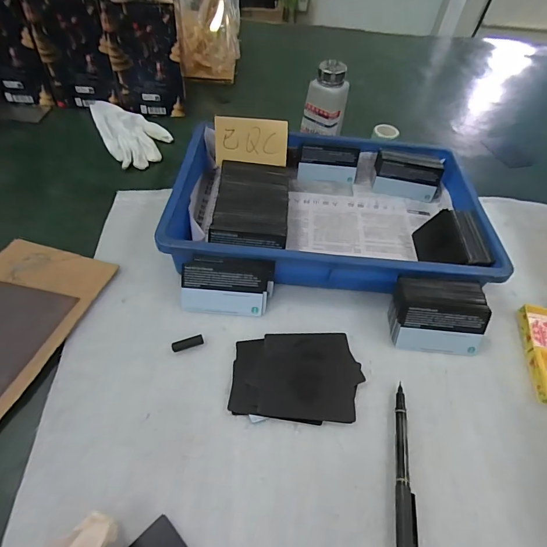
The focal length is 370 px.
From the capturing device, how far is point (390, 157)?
0.513 metres

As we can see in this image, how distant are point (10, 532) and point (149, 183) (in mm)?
421

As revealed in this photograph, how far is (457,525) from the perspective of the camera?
286 millimetres

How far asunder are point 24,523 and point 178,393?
0.444ft

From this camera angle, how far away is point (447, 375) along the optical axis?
36.6 centimetres

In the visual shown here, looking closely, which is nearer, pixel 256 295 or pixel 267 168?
pixel 256 295

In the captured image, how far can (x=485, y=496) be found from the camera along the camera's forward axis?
300 mm

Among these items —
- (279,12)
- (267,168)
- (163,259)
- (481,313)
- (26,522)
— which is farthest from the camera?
(279,12)

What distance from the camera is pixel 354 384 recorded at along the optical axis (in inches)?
13.78

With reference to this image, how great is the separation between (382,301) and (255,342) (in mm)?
155

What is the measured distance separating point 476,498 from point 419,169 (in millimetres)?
387

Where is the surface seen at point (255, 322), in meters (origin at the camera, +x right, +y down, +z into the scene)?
(-0.019, 0.051, 0.389)

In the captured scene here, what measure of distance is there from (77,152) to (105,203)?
5.66 inches

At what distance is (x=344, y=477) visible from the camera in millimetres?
304

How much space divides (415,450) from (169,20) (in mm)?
634

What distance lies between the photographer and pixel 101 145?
58.7 centimetres

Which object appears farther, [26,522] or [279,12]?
[279,12]

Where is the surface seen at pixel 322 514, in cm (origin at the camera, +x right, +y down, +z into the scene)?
(3.7, 18.6, 28.5)

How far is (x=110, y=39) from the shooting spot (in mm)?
564

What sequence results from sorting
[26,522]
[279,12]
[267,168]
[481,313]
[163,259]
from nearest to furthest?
[26,522], [481,313], [163,259], [267,168], [279,12]

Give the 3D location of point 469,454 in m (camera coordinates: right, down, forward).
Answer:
(0.169, 0.156, 0.319)

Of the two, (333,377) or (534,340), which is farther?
(534,340)

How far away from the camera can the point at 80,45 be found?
580mm
